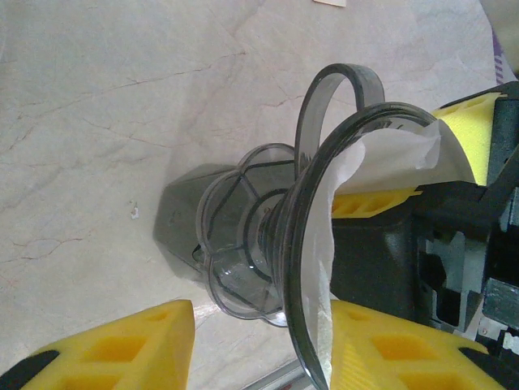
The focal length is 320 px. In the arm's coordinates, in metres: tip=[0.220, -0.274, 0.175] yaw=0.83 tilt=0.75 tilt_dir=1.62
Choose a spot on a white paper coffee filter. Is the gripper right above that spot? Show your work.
White paper coffee filter: at (389, 159)
Going straight down, the gripper lands at: (257, 316)
Gap right in the image ≈ 0.046 m
Gap up in the image ≈ 0.047 m
Image right, in the arm's axes = (cos(yaw), sin(yaw)) = (cos(0.83), sin(0.83)) = (0.675, 0.738)
Image up, in the arm's axes = (-sin(yaw), cos(yaw)) = (-0.738, 0.675)
Move = gap right × image right + gap up × image up = 0.046 × (0.675, 0.738) + 0.047 × (-0.738, 0.675) = (-0.004, 0.066) m
Goal = tip + move = (0.220, -0.274) + (-0.004, 0.066) = (0.216, -0.208) m
Distance to move = √((-0.004)² + 0.066²) = 0.066 m
Lined up (within 0.02 m)? 0.066 ≥ 0.02, so no
